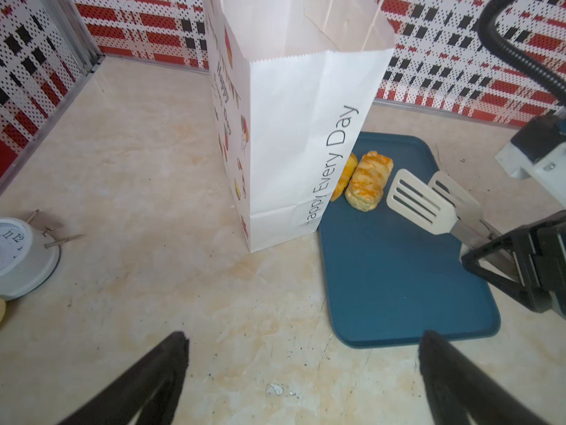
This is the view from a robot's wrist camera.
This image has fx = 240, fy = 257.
Question: Taking the spot at pixel (232, 351) as the reference, how far behind it is the spot at pixel (454, 284) in depth?
[a] 5.7 centimeters
[b] 3.5 centimeters
Answer: a

Question: I'm trying to tell which is farther from the camera, the spot at pixel (463, 321) or the spot at pixel (289, 123).
[a] the spot at pixel (289, 123)
[b] the spot at pixel (463, 321)
Answer: b

Question: I'd like the distance from the camera to the spot at pixel (70, 374).
[a] 19.6 centimeters
[b] 28.7 centimeters
Answer: b

Question: Tell me how far into the scene the spot at pixel (407, 249) sits, measured from the camera.
[a] 27.4 centimeters
[b] 19.5 centimeters
[c] 54.0 centimeters
[d] 38.5 centimeters
Answer: d

Question: Estimate the camera's range to the spot at pixel (278, 359).
[a] 12.6 centimeters
[b] 47.5 centimeters
[c] 30.5 centimeters
[d] 19.6 centimeters
Answer: c

